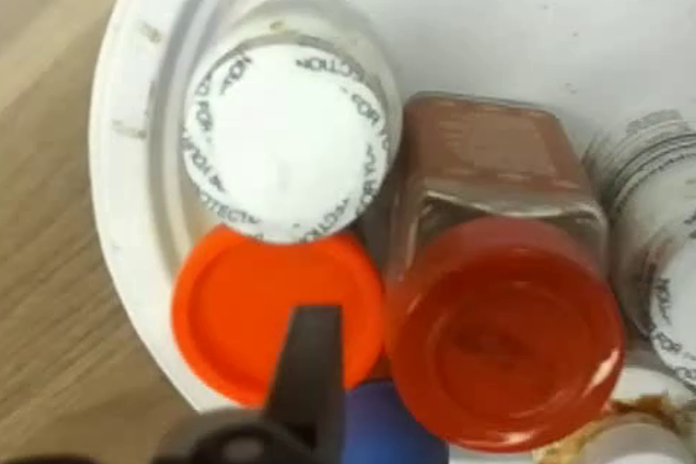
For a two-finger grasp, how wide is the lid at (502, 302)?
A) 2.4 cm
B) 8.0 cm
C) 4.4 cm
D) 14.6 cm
C
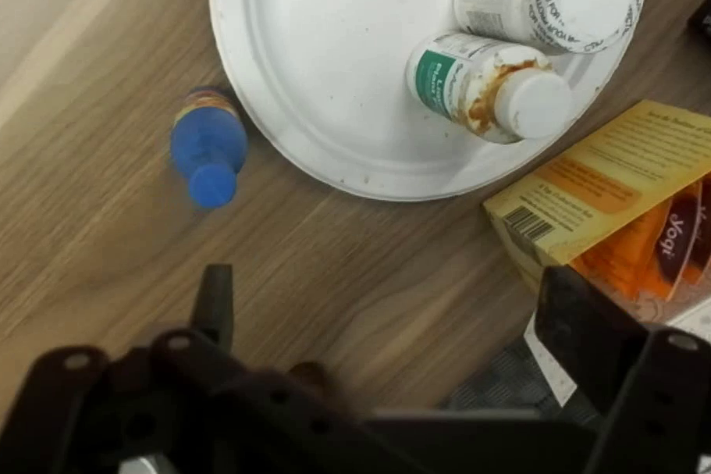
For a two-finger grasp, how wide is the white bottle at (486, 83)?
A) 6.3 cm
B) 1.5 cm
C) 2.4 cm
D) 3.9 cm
D
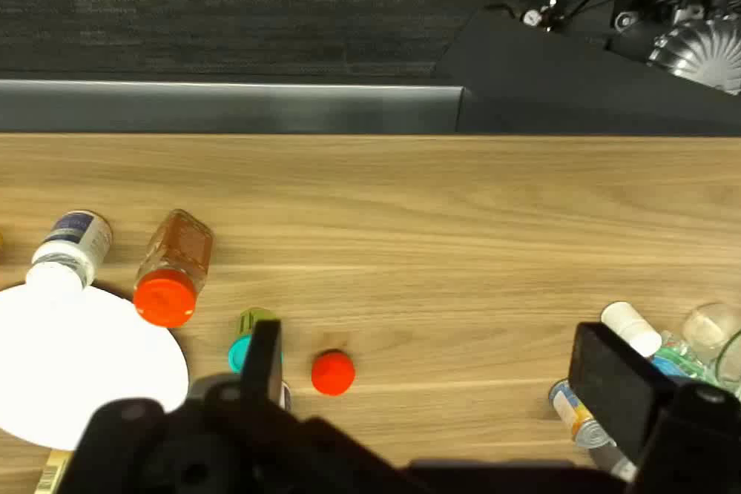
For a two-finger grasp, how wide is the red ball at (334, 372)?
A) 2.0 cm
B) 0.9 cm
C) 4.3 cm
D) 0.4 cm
C
